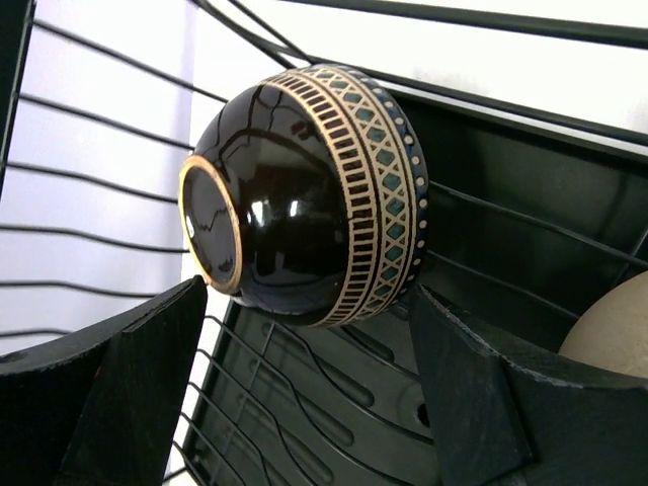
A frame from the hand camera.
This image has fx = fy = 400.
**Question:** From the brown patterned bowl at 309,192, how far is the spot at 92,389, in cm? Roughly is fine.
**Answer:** 8 cm.

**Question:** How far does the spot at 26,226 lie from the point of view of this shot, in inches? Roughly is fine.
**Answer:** 11 in.

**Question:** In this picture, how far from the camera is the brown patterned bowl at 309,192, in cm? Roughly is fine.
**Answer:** 12 cm.

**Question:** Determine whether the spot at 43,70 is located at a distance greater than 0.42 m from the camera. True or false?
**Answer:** False.

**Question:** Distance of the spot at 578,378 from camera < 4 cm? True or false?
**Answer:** False.

